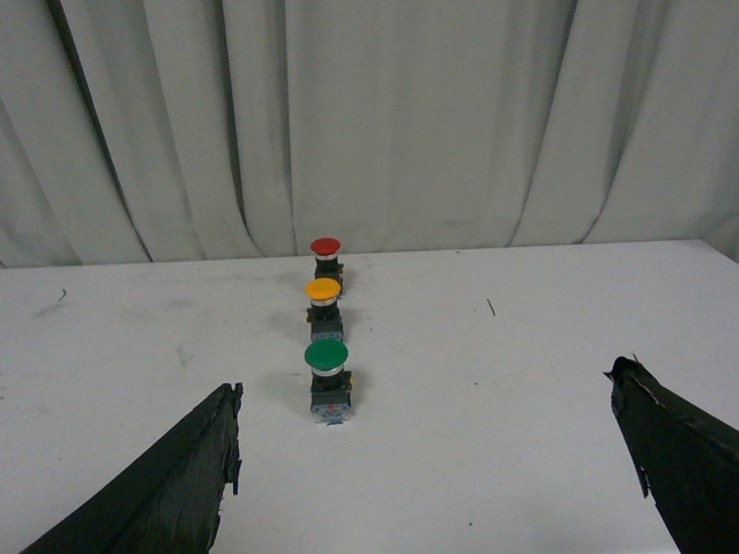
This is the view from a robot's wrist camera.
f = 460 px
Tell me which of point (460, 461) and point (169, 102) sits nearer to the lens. point (460, 461)
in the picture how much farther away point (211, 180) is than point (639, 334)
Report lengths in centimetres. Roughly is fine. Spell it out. nine centimetres
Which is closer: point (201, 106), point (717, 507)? point (717, 507)
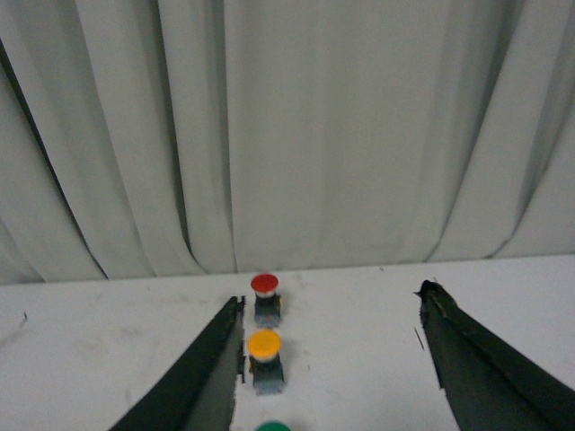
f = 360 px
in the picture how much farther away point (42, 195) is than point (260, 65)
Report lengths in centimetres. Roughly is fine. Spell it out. nine centimetres
